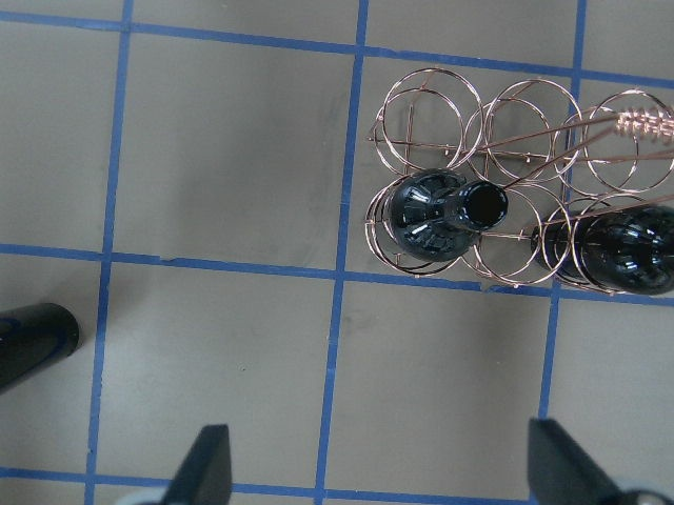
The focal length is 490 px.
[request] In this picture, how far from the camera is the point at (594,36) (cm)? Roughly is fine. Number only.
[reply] 53
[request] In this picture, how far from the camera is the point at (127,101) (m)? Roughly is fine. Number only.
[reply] 0.51
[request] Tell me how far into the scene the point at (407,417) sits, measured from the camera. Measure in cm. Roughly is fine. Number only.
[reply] 54
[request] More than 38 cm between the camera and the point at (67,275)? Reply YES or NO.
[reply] YES.
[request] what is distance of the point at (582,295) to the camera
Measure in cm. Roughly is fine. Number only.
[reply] 54
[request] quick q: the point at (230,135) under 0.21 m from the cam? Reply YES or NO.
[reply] NO.
